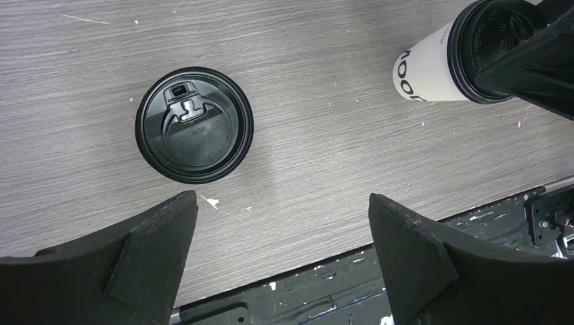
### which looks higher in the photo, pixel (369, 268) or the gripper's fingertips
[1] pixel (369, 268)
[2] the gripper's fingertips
2

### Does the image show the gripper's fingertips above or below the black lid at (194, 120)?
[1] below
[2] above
1

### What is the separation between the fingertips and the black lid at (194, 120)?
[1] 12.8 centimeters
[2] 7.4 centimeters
1

